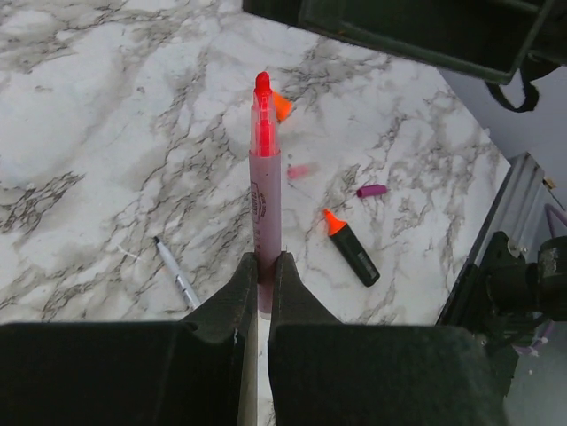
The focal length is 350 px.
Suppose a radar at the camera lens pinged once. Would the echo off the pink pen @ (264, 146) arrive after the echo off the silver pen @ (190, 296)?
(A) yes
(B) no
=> (B) no
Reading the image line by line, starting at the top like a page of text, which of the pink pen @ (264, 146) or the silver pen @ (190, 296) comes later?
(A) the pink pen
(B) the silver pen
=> (B) the silver pen
